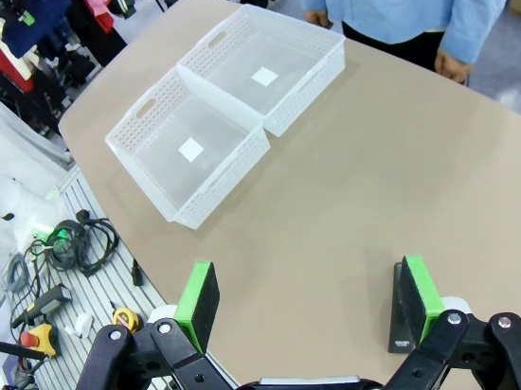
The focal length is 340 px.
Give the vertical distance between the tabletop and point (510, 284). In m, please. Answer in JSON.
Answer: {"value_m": 0.000}
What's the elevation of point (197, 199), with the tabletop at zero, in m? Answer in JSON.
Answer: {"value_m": 0.062}
